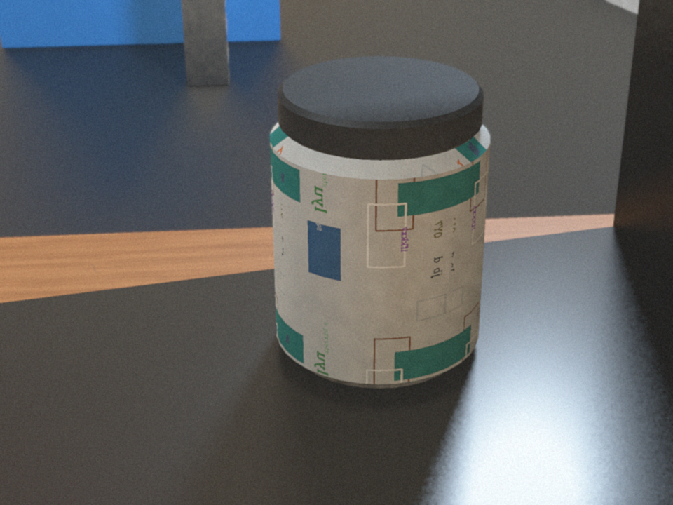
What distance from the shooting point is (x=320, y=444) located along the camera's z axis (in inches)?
17.06

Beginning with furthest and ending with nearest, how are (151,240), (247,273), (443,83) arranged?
1. (151,240)
2. (247,273)
3. (443,83)

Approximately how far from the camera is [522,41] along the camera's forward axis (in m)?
3.46

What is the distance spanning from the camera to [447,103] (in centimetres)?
42.9

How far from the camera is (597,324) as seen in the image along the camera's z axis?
0.51m

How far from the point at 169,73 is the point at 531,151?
42.68 inches

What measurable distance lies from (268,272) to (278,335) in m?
0.07

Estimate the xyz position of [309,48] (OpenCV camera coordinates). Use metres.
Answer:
(-0.079, -0.598, 3.409)

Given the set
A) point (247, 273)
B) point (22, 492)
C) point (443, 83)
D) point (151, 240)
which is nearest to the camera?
point (22, 492)

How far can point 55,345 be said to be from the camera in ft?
1.63

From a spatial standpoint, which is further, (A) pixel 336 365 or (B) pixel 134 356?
(B) pixel 134 356

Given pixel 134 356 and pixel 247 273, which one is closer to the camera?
pixel 134 356

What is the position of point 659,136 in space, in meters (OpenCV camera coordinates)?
(0.150, -0.054, 0.539)

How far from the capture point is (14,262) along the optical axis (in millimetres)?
594

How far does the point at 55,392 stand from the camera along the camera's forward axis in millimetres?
465

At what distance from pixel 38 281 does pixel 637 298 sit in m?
0.29

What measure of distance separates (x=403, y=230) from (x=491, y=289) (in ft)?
0.40

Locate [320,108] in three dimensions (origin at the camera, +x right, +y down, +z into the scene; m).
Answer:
(-0.006, -0.053, 0.425)

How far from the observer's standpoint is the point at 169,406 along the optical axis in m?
0.46

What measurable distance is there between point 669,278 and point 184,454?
0.25 m

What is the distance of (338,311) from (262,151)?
2.29 meters

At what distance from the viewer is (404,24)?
11.883 ft
